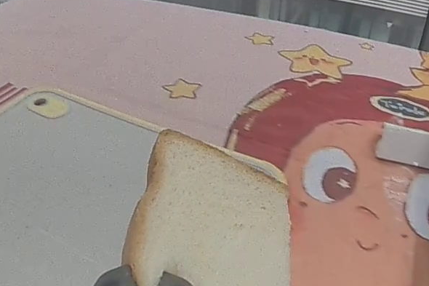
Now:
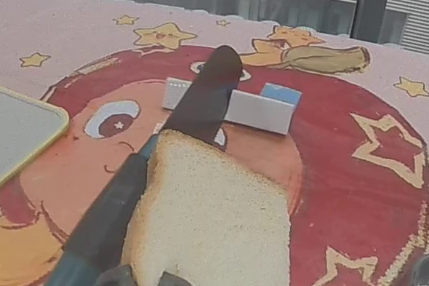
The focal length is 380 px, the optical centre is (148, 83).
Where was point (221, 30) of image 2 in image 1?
[369, 55]
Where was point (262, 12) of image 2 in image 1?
[330, 22]
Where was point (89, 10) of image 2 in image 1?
[210, 25]
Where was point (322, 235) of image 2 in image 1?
out of view
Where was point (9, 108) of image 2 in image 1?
hidden
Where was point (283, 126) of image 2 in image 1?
out of view
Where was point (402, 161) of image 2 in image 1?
out of view
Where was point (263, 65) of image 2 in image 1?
out of view
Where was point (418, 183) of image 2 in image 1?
out of view
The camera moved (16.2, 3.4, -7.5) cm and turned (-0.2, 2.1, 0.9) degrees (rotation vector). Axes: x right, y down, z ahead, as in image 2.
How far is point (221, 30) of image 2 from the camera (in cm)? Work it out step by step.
In image 1: (369, 55)
Lens distortion: too large to triangulate
Depth by eye ≈ 52.3 cm
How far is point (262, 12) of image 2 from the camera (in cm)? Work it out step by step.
In image 1: (330, 22)
Lens distortion: too large to triangulate
Depth by eye ≈ 129.1 cm
